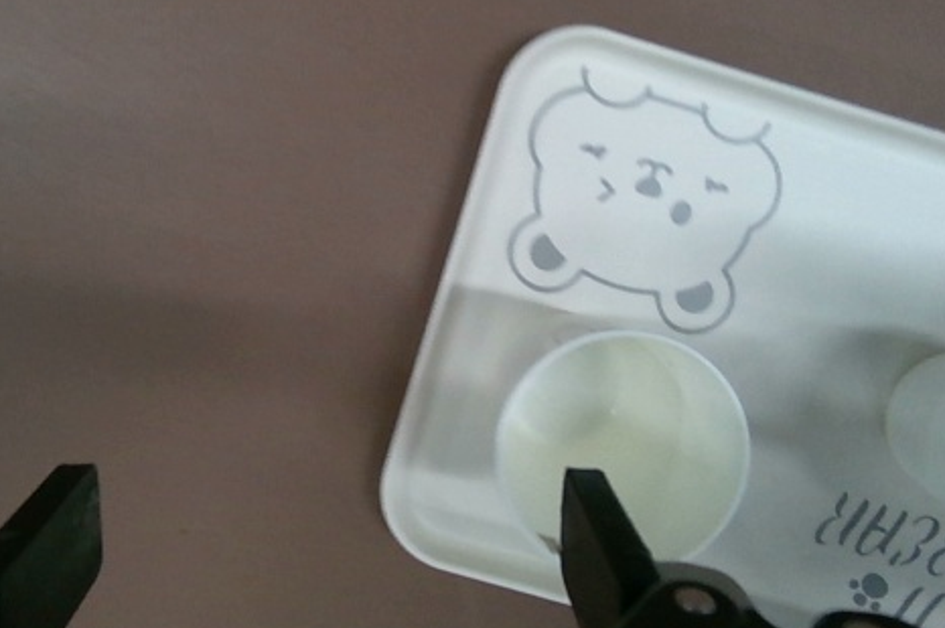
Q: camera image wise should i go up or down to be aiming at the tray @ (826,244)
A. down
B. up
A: B
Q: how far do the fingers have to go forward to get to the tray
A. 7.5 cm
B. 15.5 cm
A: B
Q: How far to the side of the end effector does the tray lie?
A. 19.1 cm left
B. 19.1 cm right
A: B
